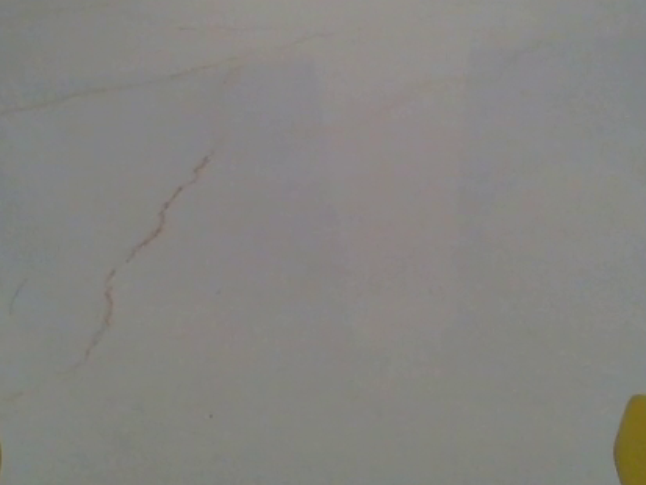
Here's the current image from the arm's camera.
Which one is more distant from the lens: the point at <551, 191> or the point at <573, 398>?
point at <551, 191>

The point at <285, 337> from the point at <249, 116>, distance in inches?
4.4

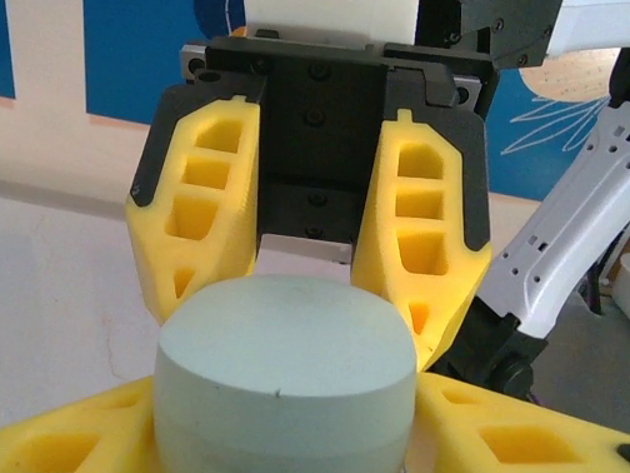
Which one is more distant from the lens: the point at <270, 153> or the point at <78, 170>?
point at <78, 170>

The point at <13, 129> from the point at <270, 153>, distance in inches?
29.2

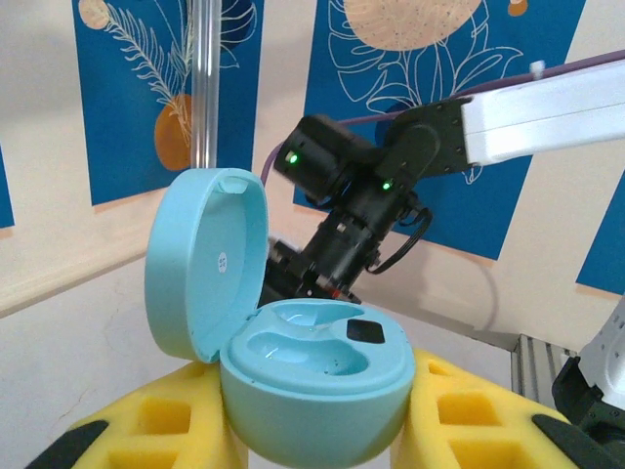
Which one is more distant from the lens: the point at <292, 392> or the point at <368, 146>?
point at <368, 146>

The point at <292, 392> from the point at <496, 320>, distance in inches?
29.5

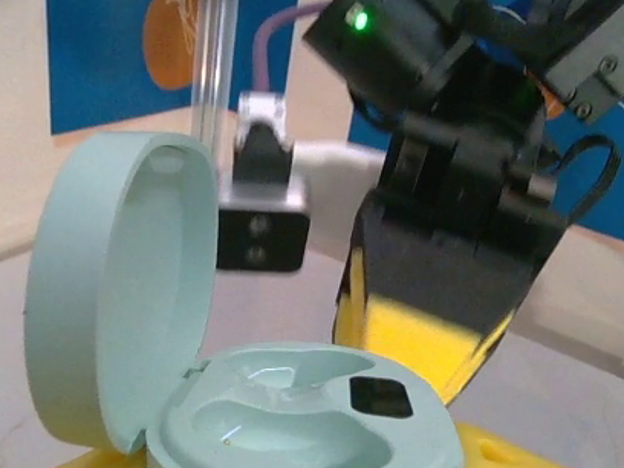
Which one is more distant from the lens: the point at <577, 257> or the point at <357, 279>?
point at <577, 257>

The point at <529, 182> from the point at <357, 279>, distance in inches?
2.7

